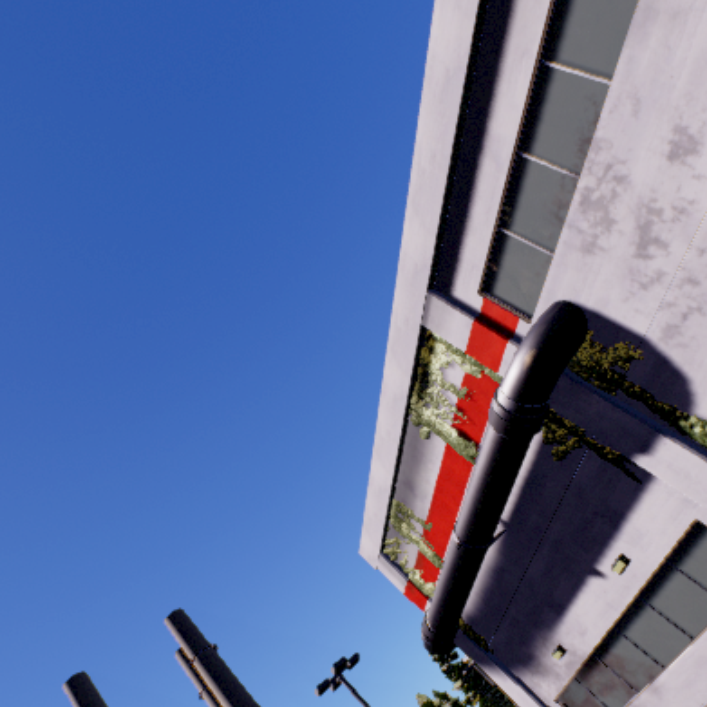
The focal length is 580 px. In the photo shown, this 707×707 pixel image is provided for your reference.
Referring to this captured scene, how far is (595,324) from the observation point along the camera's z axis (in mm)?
11271

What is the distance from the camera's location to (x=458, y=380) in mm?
14714

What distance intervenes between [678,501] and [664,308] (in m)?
3.99

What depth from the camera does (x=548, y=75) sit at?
35.1 feet

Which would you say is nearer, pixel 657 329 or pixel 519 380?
pixel 657 329

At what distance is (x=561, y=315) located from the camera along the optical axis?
11419mm

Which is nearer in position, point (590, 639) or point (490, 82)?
point (490, 82)

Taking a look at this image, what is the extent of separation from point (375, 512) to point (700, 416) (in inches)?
468

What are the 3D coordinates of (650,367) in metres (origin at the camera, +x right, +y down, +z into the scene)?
(5.62, 0.33, 10.67)

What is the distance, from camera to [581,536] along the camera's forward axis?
43.3 feet

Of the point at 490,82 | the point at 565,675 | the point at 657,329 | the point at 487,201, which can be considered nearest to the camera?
the point at 657,329

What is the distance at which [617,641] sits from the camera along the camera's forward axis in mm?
13545

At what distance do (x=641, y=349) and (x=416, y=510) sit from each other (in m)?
9.68

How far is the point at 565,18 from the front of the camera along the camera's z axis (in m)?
10.2

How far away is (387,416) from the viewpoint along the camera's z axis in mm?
17158

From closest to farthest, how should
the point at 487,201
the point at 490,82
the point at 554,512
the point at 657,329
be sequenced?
the point at 657,329, the point at 490,82, the point at 487,201, the point at 554,512

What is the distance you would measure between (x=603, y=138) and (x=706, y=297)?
10.4 ft

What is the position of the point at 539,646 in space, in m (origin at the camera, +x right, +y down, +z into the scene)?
(5.56, 8.68, 15.74)

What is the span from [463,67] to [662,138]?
3.96 metres

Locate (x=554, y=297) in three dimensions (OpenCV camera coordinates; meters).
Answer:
(4.12, -1.05, 11.81)

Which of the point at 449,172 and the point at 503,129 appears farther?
the point at 449,172

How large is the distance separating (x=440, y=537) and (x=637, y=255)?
10.9m

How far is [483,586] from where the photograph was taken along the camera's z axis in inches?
662
